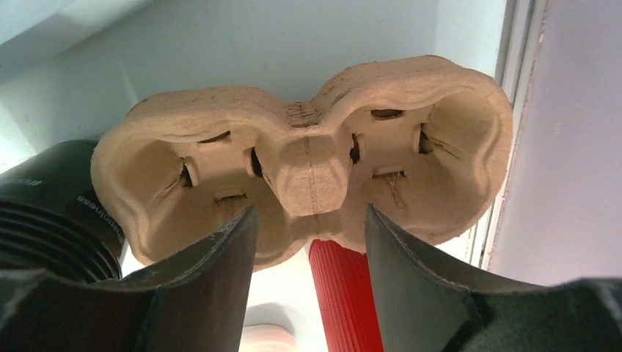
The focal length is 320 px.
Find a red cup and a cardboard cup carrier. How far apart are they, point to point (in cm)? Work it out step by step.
Red cup: pixel (345, 293), depth ≈ 23.2 cm
Cardboard cup carrier: pixel (309, 161), depth ≈ 16.3 cm
Offset across the image ≈ 9.7 cm
Depth offset = 23.2 - 16.3 = 6.9 cm
Distance = sqrt(offset across the image^2 + depth offset^2) = sqrt(9.7^2 + 6.9^2) = 11.9 cm
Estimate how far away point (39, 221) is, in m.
0.133
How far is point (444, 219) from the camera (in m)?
0.194
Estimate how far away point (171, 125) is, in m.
0.144
